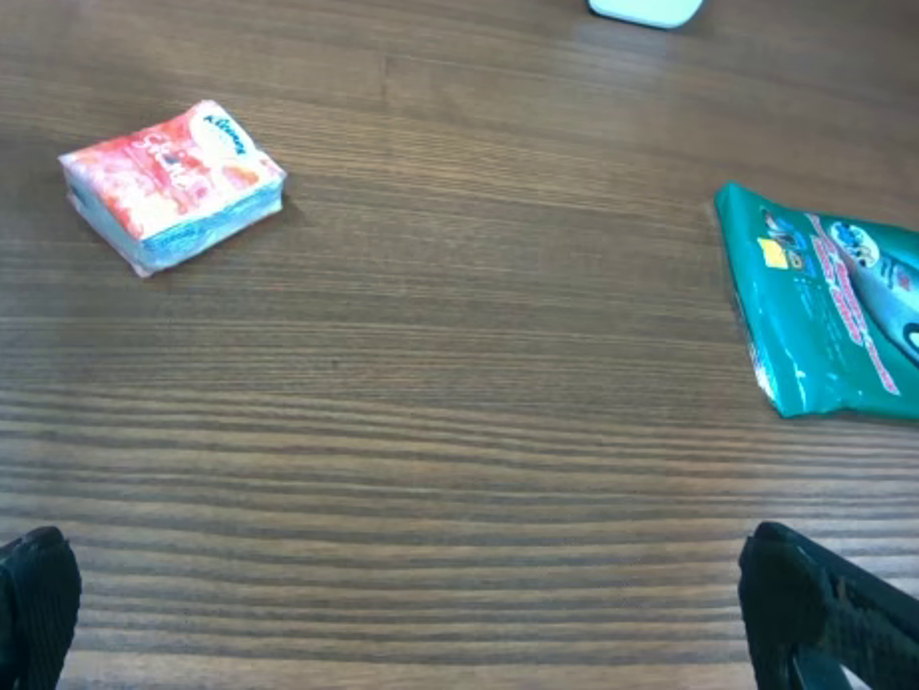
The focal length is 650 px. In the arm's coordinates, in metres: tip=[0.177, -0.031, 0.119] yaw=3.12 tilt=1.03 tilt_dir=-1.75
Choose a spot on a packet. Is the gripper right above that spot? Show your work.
Packet: pixel (896, 314)
Spot straight below the gripper: (304, 651)
Error right in the image ≈ 0.304 m
Error up in the image ≈ 0.173 m
Image right, in the arm's axes = (cos(yaw), sin(yaw)) = (cos(3.12), sin(3.12)) = (-1.000, 0.022)
Image up, in the arm's axes = (-sin(yaw), cos(yaw)) = (-0.022, -1.000)
Move = error right × image right + error up × image up = 0.304 × (-1.000, 0.022) + 0.173 × (-0.022, -1.000) = (-0.308, -0.166) m
New position = tip + move = (0.177, -0.031) + (-0.308, -0.166) = (-0.131, -0.197) m
Distance to move = √((-0.308)² + (-0.166)²) = 0.350 m
Lined up (within 0.02 m)? 0.350 ≥ 0.02, so no
